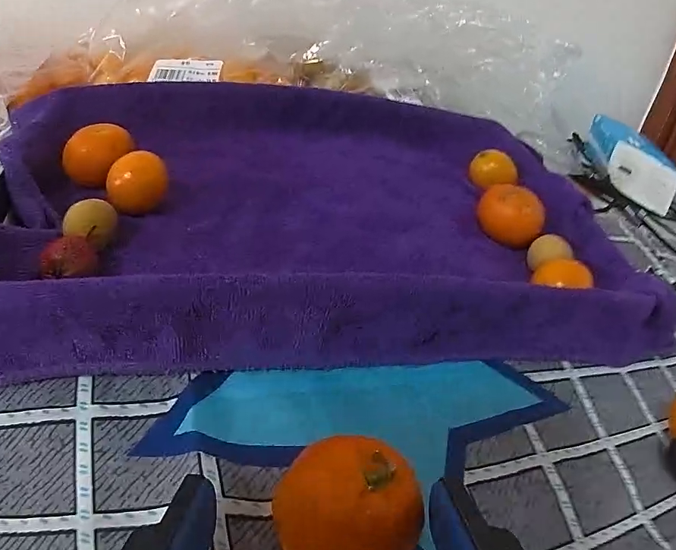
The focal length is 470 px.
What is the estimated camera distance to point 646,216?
420 millimetres

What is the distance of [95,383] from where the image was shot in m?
0.144

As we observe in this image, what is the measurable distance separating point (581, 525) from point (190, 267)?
0.621ft

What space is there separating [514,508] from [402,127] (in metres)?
0.272

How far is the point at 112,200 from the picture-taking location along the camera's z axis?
202mm

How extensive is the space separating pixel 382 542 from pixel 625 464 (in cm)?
13.8

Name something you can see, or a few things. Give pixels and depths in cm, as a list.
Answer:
- purple towel-lined tray (253, 325): 15.2 cm
- tangerine (346, 508): 10.1 cm

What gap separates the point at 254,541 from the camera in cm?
11.6

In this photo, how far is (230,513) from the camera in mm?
120

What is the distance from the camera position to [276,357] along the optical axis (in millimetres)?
161

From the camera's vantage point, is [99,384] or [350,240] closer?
[99,384]

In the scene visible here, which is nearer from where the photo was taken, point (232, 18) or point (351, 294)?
point (351, 294)

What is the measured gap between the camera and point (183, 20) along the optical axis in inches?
13.38

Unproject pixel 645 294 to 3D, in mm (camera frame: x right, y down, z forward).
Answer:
(164, 2, 211)

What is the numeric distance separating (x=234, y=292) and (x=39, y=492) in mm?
90

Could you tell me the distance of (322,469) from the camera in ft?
0.359

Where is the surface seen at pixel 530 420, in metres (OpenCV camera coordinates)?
(0.081, 0.058, 0.176)

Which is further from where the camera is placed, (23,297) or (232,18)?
(232,18)
